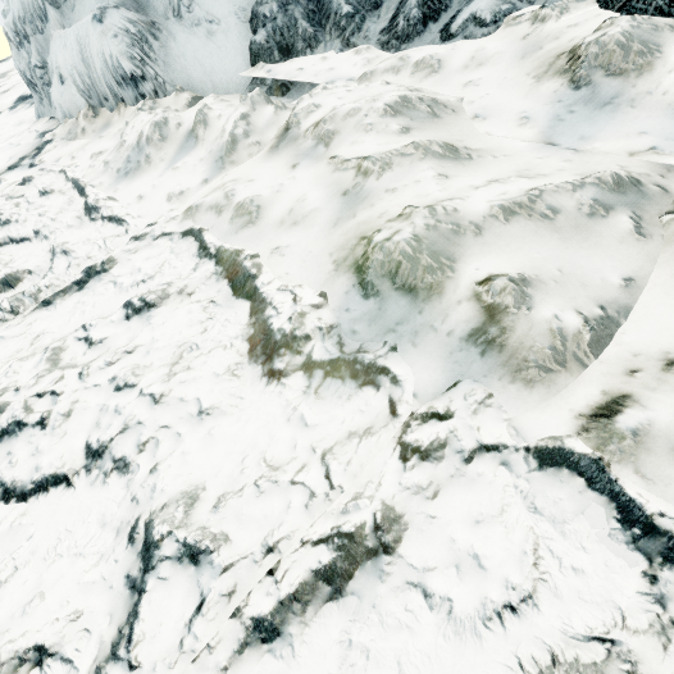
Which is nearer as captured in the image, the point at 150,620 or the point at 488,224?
the point at 150,620

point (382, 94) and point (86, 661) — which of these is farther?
point (382, 94)

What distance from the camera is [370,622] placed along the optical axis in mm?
3226

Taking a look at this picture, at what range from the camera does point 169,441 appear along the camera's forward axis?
15.0 ft

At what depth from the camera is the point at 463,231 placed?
496 centimetres

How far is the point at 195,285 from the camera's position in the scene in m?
6.32

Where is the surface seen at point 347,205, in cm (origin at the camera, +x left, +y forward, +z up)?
(-15, 621, 200)

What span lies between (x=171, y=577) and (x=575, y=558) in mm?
3304

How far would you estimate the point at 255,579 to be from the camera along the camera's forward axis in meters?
3.55

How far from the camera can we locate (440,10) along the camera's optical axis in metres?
9.30

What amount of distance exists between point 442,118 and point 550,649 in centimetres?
734

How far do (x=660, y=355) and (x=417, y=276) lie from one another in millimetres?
2344

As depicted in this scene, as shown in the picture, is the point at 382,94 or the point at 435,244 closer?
the point at 435,244

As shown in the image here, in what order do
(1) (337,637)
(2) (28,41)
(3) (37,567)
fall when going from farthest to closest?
(2) (28,41) → (3) (37,567) → (1) (337,637)

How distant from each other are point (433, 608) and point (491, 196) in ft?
14.6

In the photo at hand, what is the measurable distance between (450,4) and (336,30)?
2.94m

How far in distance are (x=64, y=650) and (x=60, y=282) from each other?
600 centimetres

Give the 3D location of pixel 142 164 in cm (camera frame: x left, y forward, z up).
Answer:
(466, 942, 413)

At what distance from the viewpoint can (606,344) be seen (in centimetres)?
419

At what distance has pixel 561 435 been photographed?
3.77m

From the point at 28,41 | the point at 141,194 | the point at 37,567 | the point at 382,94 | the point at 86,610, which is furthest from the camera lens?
the point at 28,41

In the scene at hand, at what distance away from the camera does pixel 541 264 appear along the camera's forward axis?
15.3ft

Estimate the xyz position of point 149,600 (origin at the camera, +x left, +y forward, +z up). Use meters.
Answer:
(1.63, 3.47, -2.27)
